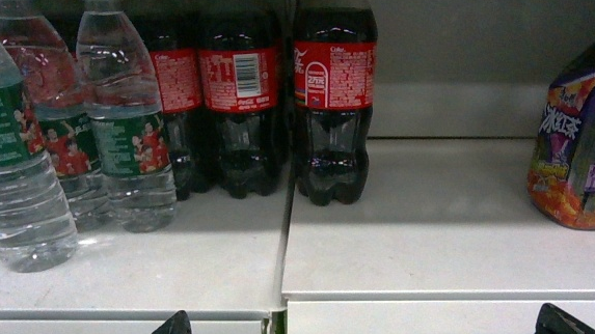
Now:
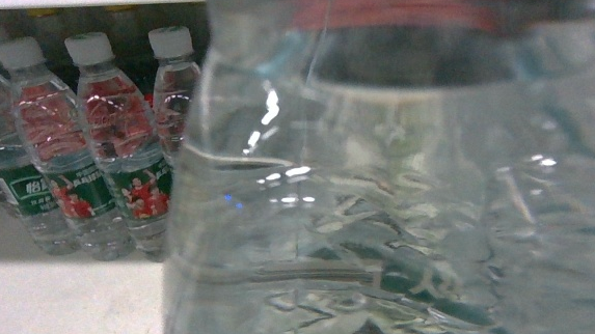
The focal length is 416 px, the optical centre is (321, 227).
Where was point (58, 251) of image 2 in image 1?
out of view
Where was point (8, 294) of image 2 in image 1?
out of view
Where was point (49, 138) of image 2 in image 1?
out of view
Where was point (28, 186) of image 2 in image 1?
out of view
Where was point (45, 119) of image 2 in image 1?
out of view
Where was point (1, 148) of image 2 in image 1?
out of view
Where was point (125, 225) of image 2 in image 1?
hidden
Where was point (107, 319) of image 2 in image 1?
[4, 284]
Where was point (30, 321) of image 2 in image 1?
out of view
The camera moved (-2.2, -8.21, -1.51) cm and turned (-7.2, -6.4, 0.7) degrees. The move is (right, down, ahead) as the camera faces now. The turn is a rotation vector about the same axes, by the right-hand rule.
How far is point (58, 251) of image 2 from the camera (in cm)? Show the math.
In image 1: out of view, so can't triangulate
Depth by eye ~ 47.0 cm
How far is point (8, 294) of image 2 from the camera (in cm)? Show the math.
In image 1: out of view, so can't triangulate
Depth by eye ~ 43.0 cm
